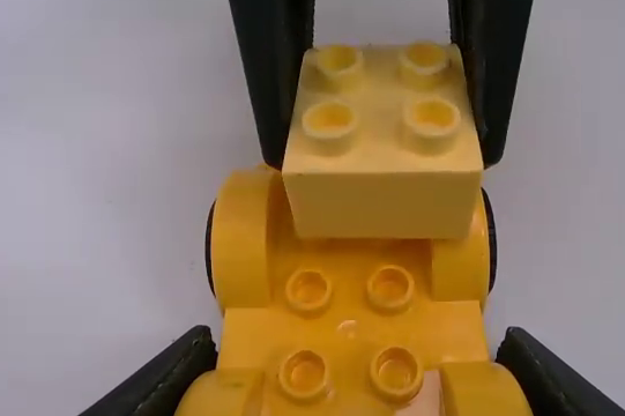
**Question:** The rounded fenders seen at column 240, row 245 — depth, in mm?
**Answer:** around 90 millimeters

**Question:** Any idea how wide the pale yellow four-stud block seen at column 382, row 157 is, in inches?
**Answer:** around 1.3 inches

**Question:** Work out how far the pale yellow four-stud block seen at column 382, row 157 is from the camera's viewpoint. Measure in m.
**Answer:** around 0.076 meters

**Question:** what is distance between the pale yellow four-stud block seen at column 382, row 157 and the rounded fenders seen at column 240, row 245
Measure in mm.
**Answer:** around 35 millimeters

